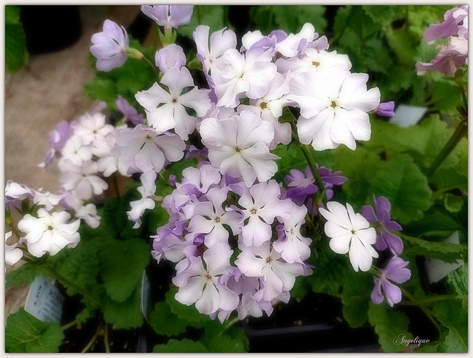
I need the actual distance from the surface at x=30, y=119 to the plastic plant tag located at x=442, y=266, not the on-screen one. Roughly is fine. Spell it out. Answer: thirty-seven centimetres
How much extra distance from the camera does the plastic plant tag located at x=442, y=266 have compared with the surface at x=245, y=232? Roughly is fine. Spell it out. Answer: eleven centimetres
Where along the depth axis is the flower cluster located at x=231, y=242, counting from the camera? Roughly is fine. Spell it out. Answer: thirty-three centimetres
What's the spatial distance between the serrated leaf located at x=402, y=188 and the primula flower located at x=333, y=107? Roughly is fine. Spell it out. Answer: twelve centimetres
